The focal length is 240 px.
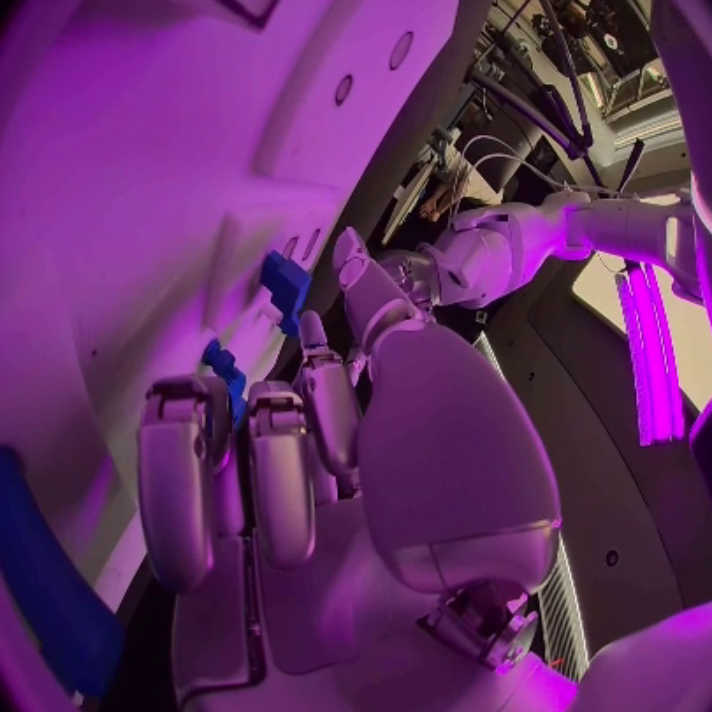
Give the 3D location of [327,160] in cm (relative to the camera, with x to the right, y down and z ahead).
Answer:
(-1.7, -8.9, 11.8)

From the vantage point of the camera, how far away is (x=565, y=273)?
70.34 inches

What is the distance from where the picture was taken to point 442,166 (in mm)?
1252

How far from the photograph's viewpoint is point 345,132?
114mm

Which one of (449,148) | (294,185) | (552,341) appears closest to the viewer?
(294,185)

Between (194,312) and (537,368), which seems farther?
(537,368)

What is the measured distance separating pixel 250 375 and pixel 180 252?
0.186 metres

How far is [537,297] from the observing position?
212.1cm

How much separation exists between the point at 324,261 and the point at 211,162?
24.9cm

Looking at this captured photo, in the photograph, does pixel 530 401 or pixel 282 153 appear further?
pixel 530 401

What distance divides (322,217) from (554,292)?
8.890 ft

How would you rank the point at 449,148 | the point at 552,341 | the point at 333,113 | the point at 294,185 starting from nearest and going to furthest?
the point at 333,113
the point at 294,185
the point at 449,148
the point at 552,341

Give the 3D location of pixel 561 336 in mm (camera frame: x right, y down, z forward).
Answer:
(1850, -147, 1633)

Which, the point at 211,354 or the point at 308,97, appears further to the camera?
the point at 211,354

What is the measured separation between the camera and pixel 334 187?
0.165m

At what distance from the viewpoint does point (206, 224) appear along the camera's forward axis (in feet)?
0.250

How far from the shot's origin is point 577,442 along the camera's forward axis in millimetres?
1169

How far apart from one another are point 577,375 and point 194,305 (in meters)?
2.208

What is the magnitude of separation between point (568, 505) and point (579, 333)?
45.05 inches

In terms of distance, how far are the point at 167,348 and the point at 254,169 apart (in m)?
0.072

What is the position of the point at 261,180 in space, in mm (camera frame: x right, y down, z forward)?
(-43, -63, 91)

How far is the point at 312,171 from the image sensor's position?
0.110 metres

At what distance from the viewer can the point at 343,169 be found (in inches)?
5.95
